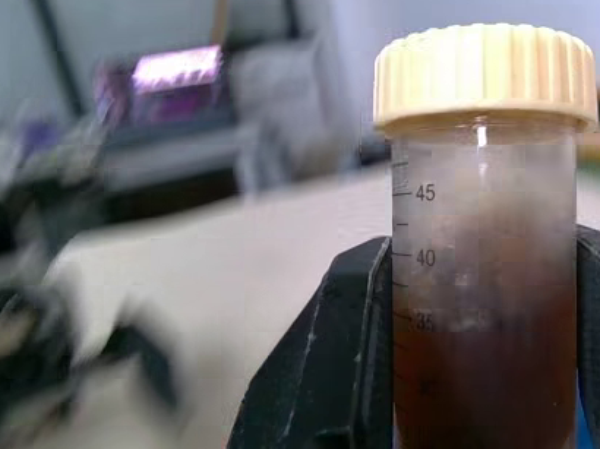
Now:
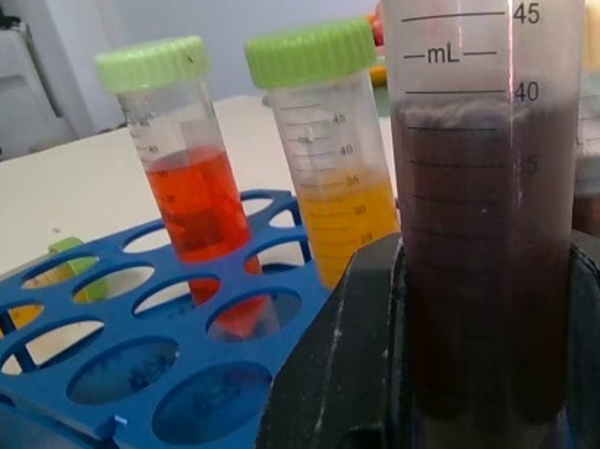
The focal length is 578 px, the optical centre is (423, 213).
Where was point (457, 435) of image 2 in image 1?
moved
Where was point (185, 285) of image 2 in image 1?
hidden
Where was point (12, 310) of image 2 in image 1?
hidden
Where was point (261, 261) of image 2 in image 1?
hidden
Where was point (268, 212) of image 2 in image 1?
hidden
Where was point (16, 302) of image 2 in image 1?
hidden
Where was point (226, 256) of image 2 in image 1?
hidden
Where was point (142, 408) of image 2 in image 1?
out of view
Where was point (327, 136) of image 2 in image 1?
out of view
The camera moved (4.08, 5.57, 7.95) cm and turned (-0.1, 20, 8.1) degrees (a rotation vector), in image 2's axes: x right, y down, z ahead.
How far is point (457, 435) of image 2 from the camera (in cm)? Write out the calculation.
Match in image 1: it moved, so can't triangulate
Estimated depth ≈ 8.4 cm
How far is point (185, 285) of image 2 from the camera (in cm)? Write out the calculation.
Match in image 1: hidden, so can't triangulate
Estimated depth ≈ 20.7 cm
